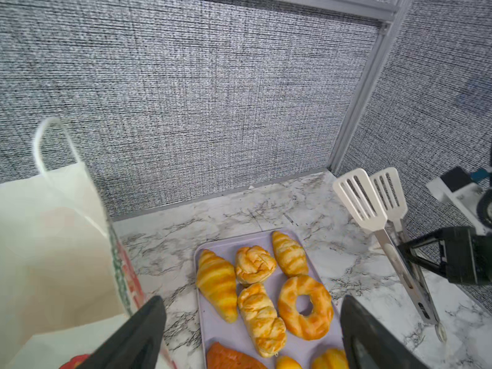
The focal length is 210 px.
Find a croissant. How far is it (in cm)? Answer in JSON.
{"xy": [216, 274], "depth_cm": 40.4}
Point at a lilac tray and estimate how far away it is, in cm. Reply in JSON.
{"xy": [232, 336], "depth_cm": 37.7}
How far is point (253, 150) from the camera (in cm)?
65.6
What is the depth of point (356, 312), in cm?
8.0
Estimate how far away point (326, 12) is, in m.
0.50
